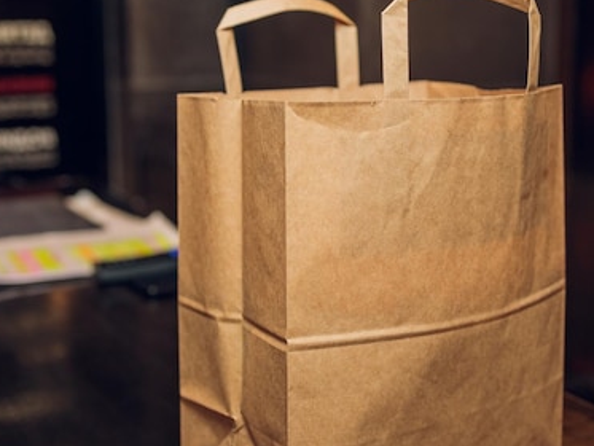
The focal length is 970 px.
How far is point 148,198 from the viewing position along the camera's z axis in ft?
10.6

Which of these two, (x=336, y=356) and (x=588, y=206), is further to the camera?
(x=588, y=206)

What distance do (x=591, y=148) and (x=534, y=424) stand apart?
1.49 meters

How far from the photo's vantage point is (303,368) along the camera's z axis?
0.66m

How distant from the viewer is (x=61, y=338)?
4.06 ft

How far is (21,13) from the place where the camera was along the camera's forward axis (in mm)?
3055

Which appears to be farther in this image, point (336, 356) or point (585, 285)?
point (585, 285)

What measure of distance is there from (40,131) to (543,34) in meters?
1.72

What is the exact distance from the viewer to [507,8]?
2248 mm

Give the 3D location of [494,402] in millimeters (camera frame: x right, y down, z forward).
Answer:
(151, 137, 749)

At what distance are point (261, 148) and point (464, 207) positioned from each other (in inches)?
6.1

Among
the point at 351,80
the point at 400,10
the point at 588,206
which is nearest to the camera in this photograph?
the point at 400,10

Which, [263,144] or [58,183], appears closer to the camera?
[263,144]

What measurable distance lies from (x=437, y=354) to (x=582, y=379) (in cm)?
163

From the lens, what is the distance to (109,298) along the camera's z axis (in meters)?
1.41

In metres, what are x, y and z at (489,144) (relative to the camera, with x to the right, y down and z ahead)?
(0.14, -0.06, 0.70)

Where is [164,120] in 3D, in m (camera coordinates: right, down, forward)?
(-0.44, -0.34, 3.19)

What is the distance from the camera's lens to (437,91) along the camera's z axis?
0.87 meters

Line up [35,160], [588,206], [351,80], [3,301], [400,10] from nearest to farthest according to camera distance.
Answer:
[400,10] < [351,80] < [3,301] < [588,206] < [35,160]

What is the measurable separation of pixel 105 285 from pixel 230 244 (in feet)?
2.57

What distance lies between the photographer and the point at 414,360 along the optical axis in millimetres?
692

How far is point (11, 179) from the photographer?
3093 mm

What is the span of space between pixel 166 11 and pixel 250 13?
8.27 feet
